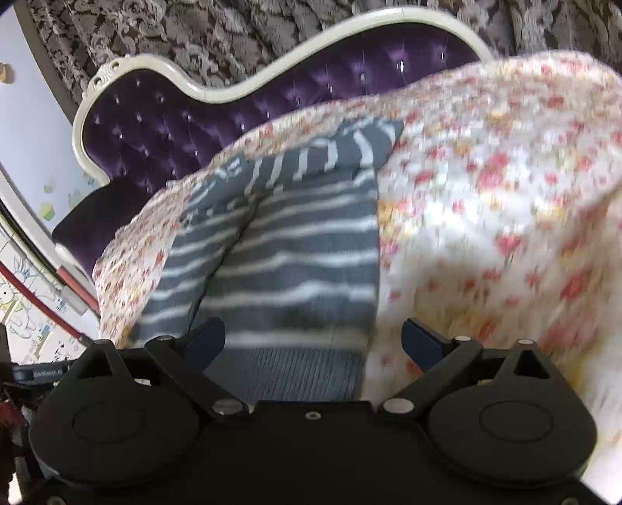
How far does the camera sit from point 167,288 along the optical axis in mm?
356

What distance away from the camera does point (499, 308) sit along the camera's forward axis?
0.166 m

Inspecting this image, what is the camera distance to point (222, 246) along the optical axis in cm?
34.3

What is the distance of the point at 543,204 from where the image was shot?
7.76 inches

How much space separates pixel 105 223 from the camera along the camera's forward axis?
0.744m

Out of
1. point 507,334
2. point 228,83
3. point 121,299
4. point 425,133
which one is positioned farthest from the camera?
point 228,83

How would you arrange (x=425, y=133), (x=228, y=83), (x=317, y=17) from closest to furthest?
(x=425, y=133)
(x=317, y=17)
(x=228, y=83)

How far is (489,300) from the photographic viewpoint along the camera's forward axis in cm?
18.0

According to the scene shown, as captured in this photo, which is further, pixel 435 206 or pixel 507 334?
pixel 435 206

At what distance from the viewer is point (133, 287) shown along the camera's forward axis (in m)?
0.448

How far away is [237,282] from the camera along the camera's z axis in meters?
0.275

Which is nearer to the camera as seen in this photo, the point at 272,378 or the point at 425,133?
the point at 272,378

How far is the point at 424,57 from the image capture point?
0.508 meters

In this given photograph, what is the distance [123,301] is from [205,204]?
242 mm

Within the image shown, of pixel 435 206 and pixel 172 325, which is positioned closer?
pixel 435 206

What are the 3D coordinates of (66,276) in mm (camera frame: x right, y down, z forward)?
(-902, 80, 766)

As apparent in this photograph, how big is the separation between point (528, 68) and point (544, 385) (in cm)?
62.3

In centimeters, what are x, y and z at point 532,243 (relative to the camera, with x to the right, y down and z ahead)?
(17.5, -0.9, 18.6)

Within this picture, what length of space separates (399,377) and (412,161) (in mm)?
240

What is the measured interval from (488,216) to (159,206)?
76.9 centimetres

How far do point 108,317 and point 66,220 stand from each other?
527mm

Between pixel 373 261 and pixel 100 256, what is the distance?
82.2 cm

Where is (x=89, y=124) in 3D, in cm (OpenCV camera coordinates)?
(-78.3, -45.4, 70.8)
